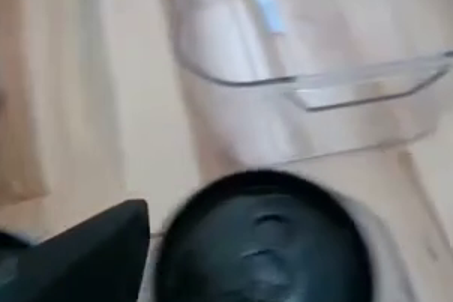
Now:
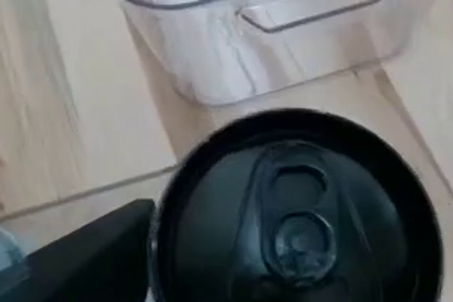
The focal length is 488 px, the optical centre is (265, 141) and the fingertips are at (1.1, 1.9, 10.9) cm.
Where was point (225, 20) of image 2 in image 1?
[274, 98]
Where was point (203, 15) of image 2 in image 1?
[255, 93]
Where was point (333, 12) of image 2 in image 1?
[369, 100]
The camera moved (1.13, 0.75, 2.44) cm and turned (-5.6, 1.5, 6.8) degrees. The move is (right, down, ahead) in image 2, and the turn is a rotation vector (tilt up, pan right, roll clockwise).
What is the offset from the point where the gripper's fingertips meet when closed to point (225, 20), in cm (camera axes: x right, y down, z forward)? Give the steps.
Same point in image 1: (274, 98)
Lens distortion: small
Without the rotation = (274, 98) rotated by (5.6, -1.5, -6.8) degrees = (253, 49)
Shift in y = 49 − 20 = 29 px
Pixels from centre = 49 − 141 = -92 px
Depth = (focal length × move down − pixels from centre × move ahead) / shift = (488 × 0.75 − (-92) × 2.44) / 29 = (366 − (-224.48)) / 29 = 590.48 / 29 = 20.4 cm
Right of the camera = (x − centre x) × depth / focal length = (225 − 265) × 20.4 / 488 = -1.7 cm
Down from the camera = (y − centre y) × depth / focal length = (20 − 141) × 20.4 / 488 = -5.1 cm
Offset = (right, down, depth) − fingertips = (-1.7, -5.1, 20.4) − (1.1, 1.9, 10.9) = (-2.8, -7.0, 9.5) cm
Between the fingers? no
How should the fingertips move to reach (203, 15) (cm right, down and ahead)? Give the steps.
Same point in image 1: (255, 93)
Lens distortion: small
Without the rotation = (255, 93) rotated by (5.6, -1.5, -6.8) degrees = (233, 47)
Shift in y = 47 − 15 = 32 px
Pixels from centre = 47 − 141 = -94 px
Depth = (focal length × move down − pixels from centre × move ahead) / shift = (488 × 0.75 − (-94) × 2.44) / 32 = (366 − (-229.36)) / 32 = 595.36 / 32 = 18.6 cm
Right of the camera = (x − centre x) × depth / focal length = (203 − 265) × 18.6 / 488 = -2.4 cm
Down from the camera = (y − centre y) × depth / focal length = (15 − 141) × 18.6 / 488 = -4.8 cm
Offset = (right, down, depth) − fingertips = (-2.4, -4.8, 18.6) − (1.1, 1.9, 10.9) = (-3.5, -6.7, 7.7) cm
Between the fingers? no
